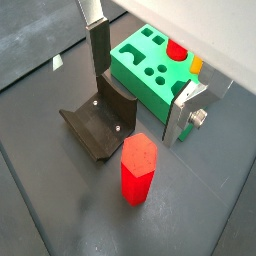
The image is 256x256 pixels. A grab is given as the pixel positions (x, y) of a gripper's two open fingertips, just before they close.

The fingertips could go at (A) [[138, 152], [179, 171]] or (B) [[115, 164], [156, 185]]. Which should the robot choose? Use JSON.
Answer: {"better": "B", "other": "finger_hits_object"}

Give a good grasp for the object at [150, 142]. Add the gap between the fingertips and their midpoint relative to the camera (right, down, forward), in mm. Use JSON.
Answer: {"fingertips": [[115, 160], [160, 173]], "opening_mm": 68, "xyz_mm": [18, 43, 230]}

